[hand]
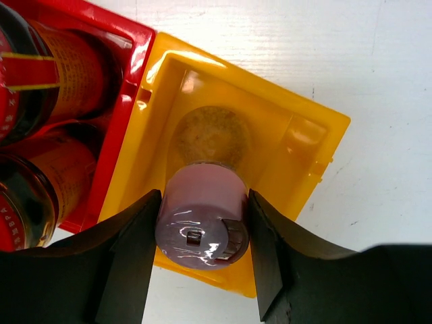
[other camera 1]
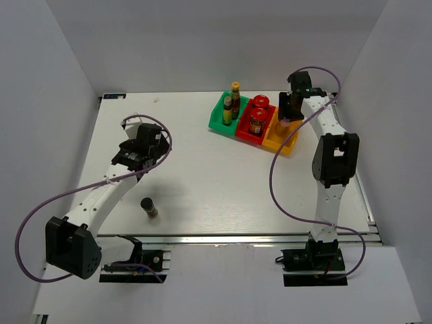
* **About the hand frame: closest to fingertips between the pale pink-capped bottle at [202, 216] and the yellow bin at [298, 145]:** the pale pink-capped bottle
